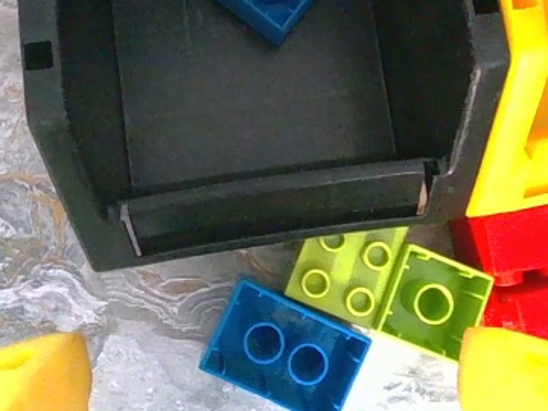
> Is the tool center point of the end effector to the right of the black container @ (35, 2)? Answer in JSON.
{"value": true}
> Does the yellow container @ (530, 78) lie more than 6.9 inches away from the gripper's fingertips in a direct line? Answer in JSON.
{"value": false}
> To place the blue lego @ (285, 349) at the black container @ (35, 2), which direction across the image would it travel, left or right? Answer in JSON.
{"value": "left"}
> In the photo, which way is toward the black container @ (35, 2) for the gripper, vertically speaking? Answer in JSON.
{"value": "up"}
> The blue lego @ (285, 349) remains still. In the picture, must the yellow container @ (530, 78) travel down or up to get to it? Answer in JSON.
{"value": "down"}
